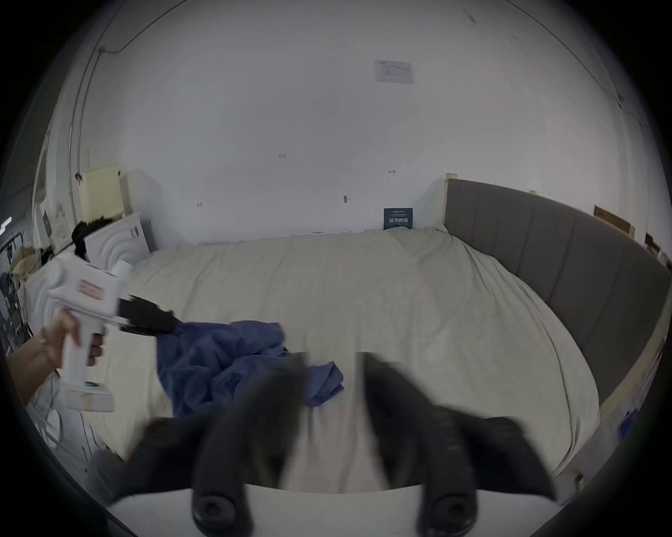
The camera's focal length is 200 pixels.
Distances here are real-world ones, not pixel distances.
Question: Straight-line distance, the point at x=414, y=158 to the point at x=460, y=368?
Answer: 106.1 cm.

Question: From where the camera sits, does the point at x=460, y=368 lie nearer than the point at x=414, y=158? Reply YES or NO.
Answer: YES.

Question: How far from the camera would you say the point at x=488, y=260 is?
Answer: 56.7 cm.

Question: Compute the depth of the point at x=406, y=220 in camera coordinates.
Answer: 111.6 cm.

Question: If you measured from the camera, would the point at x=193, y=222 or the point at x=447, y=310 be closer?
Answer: The point at x=447, y=310.

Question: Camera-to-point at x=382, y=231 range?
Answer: 103.6 cm.

